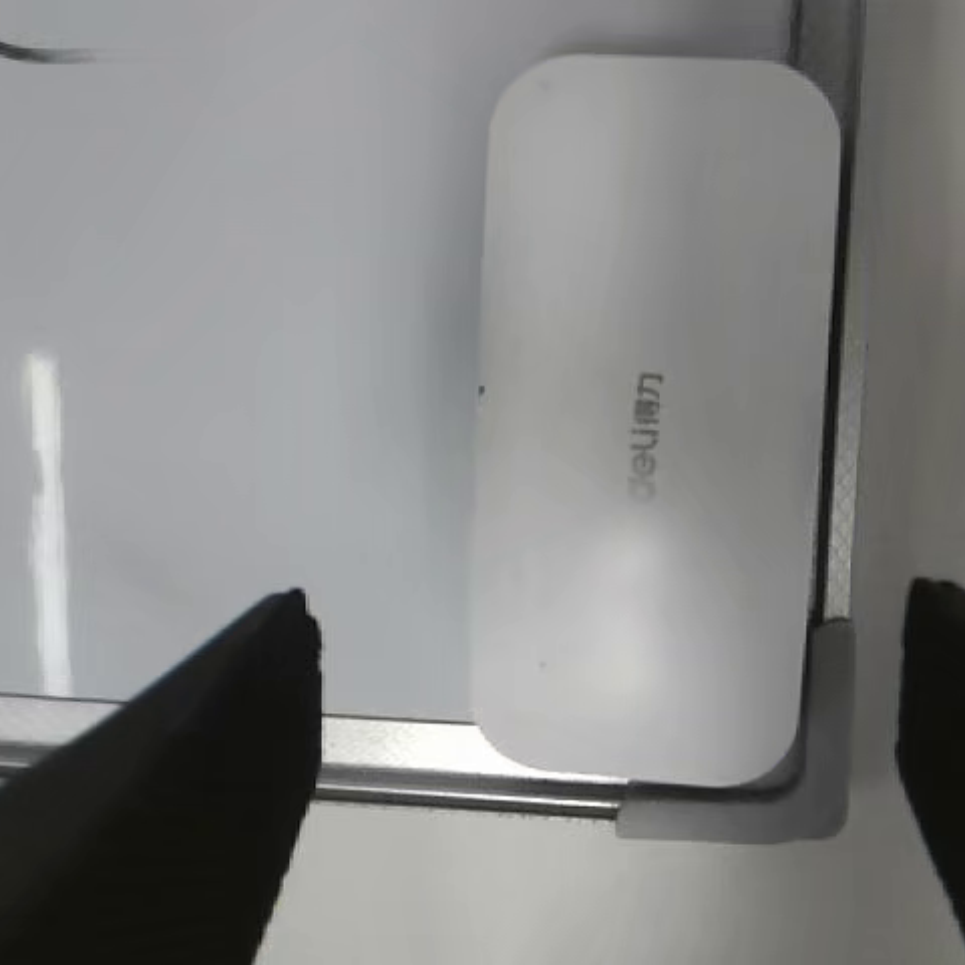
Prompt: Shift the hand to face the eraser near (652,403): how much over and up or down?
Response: 0.9 centimetres right; 0.9 centimetres up

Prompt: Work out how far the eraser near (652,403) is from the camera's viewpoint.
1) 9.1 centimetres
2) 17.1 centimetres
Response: 2

